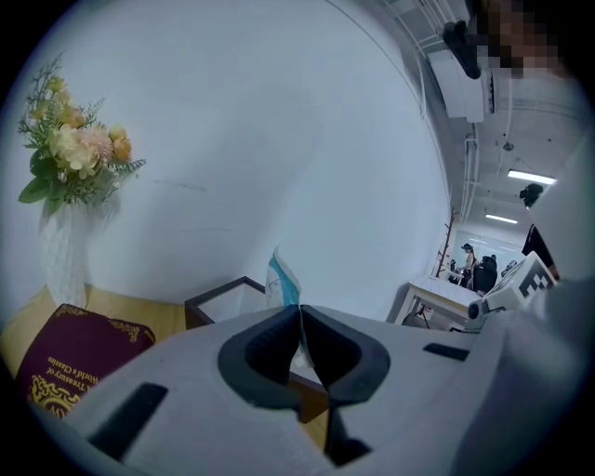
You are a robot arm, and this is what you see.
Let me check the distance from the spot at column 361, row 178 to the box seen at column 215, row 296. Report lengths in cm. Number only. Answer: 46.8
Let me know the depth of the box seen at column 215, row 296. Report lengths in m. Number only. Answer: 0.175
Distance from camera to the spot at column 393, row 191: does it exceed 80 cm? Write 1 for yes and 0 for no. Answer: 0
